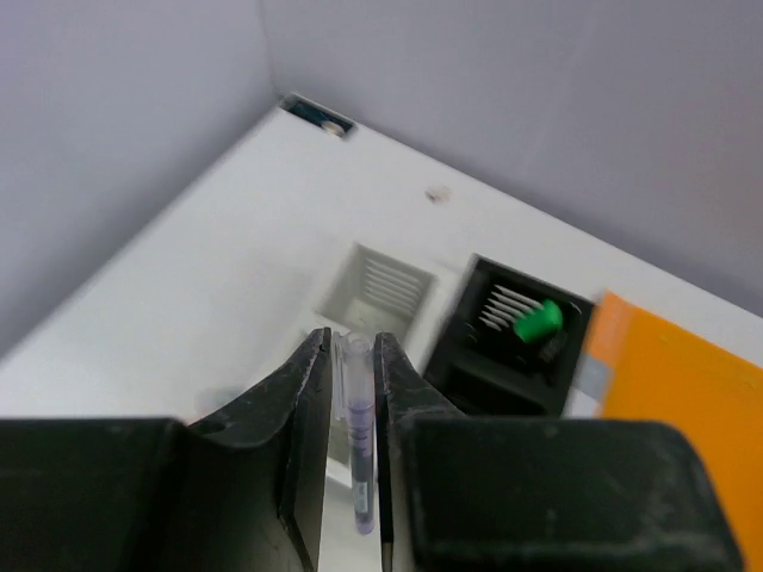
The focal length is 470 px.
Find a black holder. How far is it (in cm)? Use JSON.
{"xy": [507, 358], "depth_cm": 39.6}
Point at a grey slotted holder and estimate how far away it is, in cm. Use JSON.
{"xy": [379, 292], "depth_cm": 44.3}
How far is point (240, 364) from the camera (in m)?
0.486
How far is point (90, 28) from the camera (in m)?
0.422
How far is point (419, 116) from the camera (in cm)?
59.1
